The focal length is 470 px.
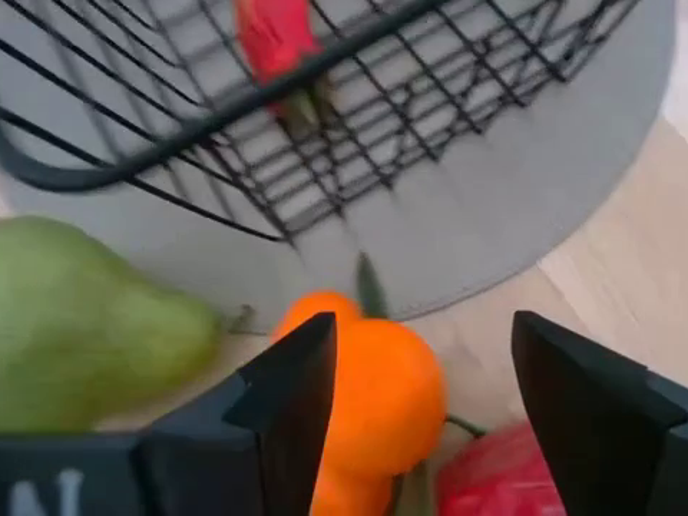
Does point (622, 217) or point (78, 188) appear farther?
point (622, 217)

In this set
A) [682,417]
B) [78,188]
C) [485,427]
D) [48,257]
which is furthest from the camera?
[485,427]

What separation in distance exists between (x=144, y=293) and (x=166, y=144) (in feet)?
0.331

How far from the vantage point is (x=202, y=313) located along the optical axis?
178 millimetres

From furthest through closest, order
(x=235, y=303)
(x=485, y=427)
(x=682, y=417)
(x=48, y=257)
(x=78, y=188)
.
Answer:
(x=235, y=303), (x=485, y=427), (x=48, y=257), (x=78, y=188), (x=682, y=417)

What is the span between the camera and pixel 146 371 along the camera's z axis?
16.6 centimetres

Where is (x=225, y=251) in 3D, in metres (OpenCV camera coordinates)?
(-0.053, -0.003, 0.215)

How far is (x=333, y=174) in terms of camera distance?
0.716 ft

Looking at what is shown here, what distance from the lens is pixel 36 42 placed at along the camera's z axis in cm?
26.8

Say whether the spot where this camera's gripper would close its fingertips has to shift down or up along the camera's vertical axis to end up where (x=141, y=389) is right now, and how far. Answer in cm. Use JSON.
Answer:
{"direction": "down", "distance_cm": 2.7}

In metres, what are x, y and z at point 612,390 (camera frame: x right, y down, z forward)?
(0.040, 0.020, 0.066)

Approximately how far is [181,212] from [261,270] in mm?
50

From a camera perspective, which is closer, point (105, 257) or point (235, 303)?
point (105, 257)

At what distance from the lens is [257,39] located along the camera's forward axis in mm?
195

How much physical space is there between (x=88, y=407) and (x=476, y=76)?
0.709ft

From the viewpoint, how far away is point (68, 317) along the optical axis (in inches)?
5.92

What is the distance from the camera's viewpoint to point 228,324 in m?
0.204

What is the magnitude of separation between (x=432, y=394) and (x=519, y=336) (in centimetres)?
5.9

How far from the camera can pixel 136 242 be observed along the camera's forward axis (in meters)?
0.222

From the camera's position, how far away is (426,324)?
0.194 metres

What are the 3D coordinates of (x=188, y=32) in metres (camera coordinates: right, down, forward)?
(-0.084, -0.122, 0.257)

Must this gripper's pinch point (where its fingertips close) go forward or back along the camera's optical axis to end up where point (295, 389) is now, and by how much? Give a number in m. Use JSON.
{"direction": "back", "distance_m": 0.033}

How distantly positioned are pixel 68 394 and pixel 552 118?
0.225 metres

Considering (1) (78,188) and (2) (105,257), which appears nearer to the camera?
(1) (78,188)

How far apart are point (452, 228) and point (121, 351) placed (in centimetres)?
13.7

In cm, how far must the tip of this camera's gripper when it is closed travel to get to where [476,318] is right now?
9.2

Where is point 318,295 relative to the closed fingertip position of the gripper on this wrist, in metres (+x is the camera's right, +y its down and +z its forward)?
(-0.029, -0.004, 0.071)
